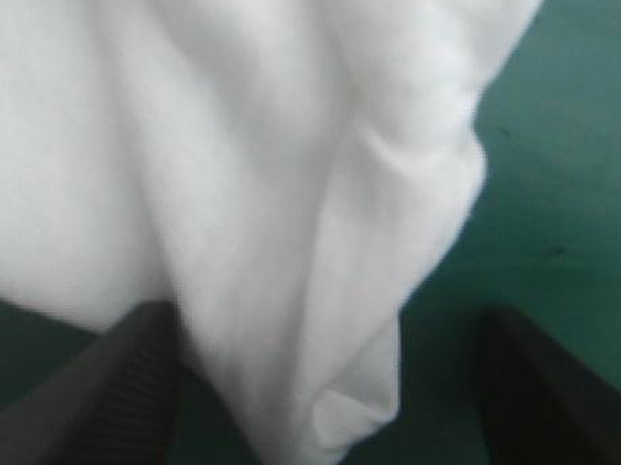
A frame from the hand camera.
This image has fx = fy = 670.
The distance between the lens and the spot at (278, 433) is 11 cm.
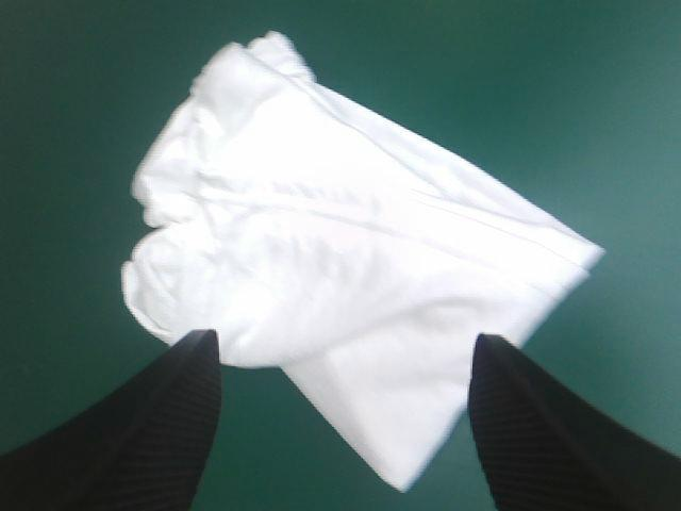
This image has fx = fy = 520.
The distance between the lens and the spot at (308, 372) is 29 cm.
